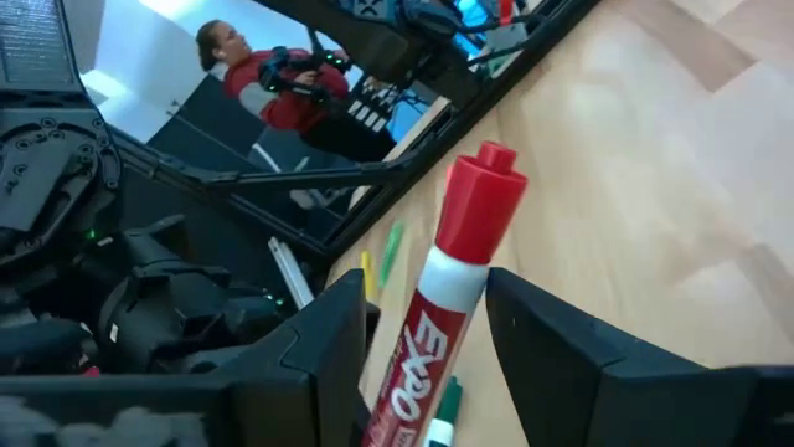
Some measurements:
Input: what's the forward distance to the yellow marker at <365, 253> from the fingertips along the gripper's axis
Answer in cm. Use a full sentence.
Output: The remaining forward travel before the fingers are even with the yellow marker at <365, 253> is 40.5 centimeters.
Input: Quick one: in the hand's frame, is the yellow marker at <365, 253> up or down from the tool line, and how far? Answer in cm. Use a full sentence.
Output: For the arm to point straight at the yellow marker at <365, 253>, its up/down shift in the end effector's frame is 18.1 centimeters down.
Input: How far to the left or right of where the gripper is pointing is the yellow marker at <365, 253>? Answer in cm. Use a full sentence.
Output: Seen from the wrist camera, the yellow marker at <365, 253> is offset from the fingertips by 5.1 centimeters to the left.
